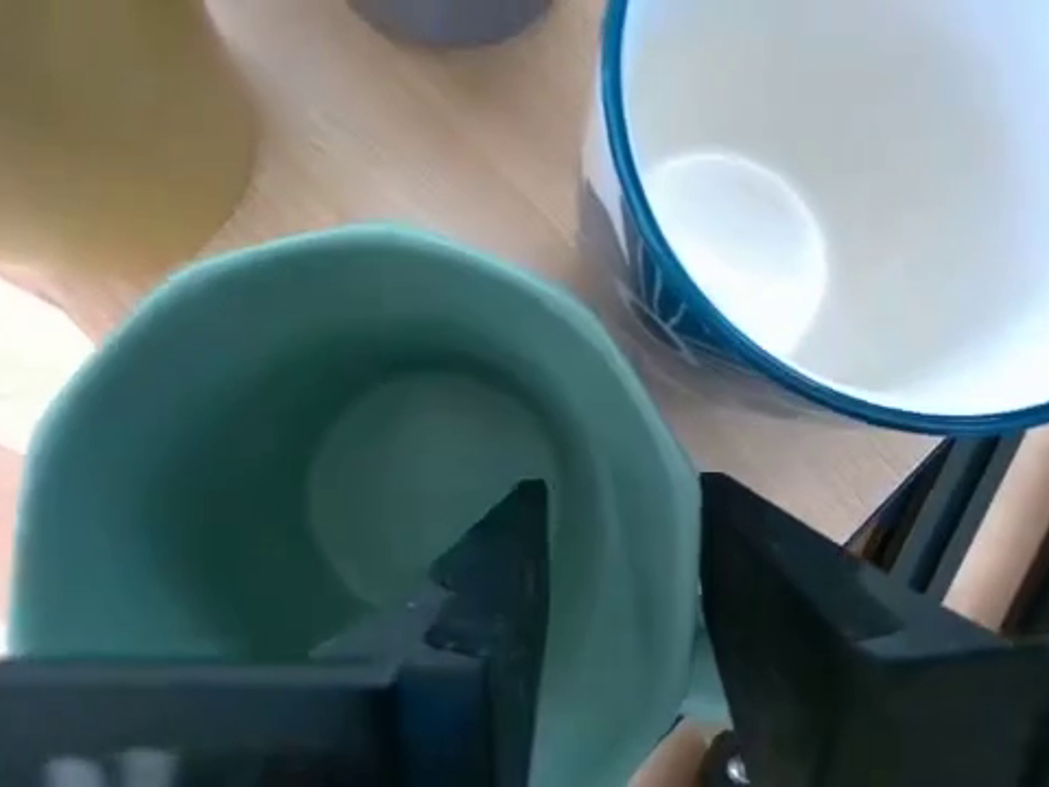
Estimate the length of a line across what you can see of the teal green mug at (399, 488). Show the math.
Real span ~ 8.2 cm
Edge pixels: (56, 403), (696, 563)
Span in pixels = sqrt((696 - 56)**2 + (563 - 403)**2) = 660 px
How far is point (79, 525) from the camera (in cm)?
9.2
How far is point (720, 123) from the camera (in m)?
0.197
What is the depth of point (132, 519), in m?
0.102
